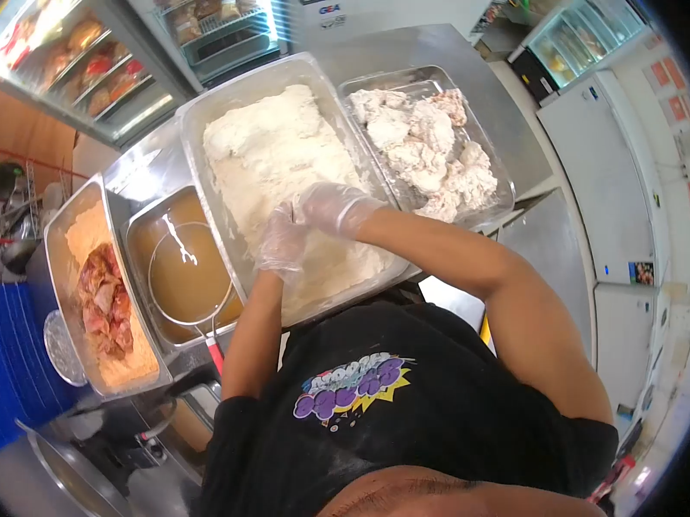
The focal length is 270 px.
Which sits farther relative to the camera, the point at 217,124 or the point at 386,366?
the point at 217,124

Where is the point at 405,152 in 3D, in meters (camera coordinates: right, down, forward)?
(0.114, -0.195, 0.451)

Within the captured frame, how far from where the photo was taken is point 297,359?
369mm

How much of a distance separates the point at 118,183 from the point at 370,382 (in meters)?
0.802

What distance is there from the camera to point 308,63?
44.0 centimetres

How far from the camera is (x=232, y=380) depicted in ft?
1.065

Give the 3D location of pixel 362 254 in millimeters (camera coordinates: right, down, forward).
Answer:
(36, -9, 535)

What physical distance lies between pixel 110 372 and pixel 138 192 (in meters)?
0.524

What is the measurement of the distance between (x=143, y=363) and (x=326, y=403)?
570mm

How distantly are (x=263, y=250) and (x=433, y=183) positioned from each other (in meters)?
0.337

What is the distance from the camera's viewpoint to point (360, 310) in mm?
404

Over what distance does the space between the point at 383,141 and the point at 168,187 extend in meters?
0.539

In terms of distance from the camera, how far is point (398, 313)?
14.97 inches

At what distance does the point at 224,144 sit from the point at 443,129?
45.5cm

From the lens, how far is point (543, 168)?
0.719 meters

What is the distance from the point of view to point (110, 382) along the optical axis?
447mm

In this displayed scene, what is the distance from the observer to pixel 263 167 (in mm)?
539

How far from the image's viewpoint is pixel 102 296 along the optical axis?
0.445m

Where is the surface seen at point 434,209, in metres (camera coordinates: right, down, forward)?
(0.158, -0.085, 0.440)
